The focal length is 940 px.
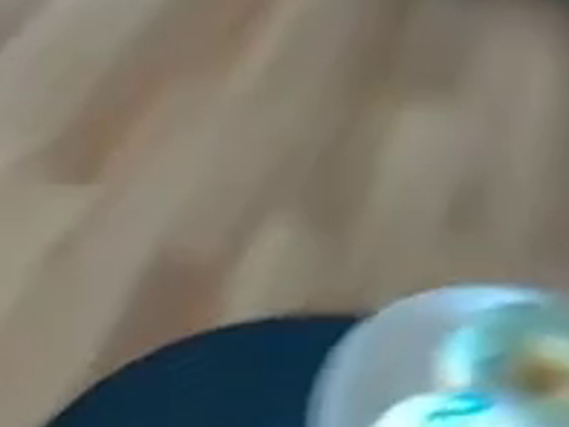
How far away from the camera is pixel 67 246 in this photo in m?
0.446

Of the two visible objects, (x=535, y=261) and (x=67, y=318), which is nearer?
(x=67, y=318)

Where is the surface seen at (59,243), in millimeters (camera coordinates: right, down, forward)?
(-108, 15, 444)

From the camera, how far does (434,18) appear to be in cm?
66.3

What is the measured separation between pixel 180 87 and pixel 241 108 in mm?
37

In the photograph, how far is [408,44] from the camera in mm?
633

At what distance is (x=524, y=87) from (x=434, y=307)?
239mm

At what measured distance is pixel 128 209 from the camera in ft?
1.548

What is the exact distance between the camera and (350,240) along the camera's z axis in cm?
49.0

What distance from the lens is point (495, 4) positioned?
0.694m

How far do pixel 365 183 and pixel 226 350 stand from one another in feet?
0.491

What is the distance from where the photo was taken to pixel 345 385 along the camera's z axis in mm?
397

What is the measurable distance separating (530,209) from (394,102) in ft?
0.348

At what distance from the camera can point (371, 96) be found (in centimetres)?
58.2

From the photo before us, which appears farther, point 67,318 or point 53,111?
point 53,111

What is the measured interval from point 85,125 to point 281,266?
0.446 ft

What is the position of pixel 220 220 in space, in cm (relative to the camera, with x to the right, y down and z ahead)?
(-3.3, 0.5, 48.0)

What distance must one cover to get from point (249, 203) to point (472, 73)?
20.7 cm

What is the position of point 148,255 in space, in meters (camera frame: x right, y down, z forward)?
(-0.066, 0.021, 0.452)

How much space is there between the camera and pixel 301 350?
42.8 centimetres
